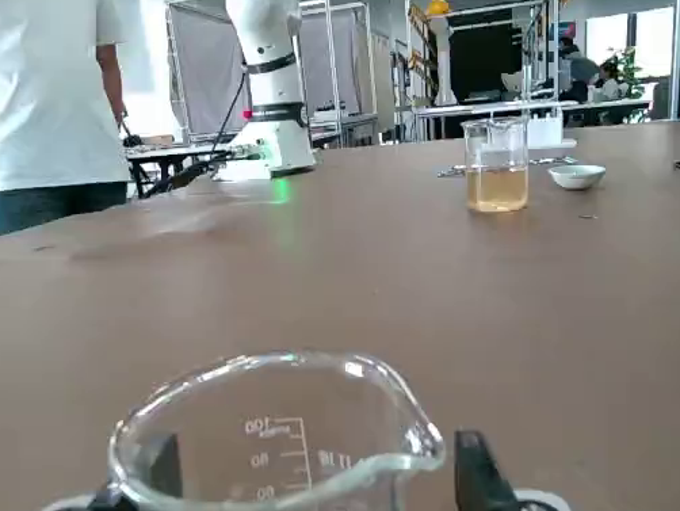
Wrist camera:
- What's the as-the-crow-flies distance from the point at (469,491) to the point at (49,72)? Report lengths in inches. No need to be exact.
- That's roughly 54 inches.
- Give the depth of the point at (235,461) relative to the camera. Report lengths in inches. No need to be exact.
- About 6 inches from the camera.
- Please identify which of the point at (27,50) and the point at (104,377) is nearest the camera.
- That's the point at (104,377).
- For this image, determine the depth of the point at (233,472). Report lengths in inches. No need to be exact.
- Maybe 6 inches.
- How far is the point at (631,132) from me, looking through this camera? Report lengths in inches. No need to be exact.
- 51 inches, roughly.
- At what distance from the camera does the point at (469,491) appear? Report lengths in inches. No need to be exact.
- Estimated at 5 inches.
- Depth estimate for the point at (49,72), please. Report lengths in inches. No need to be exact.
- Roughly 48 inches.
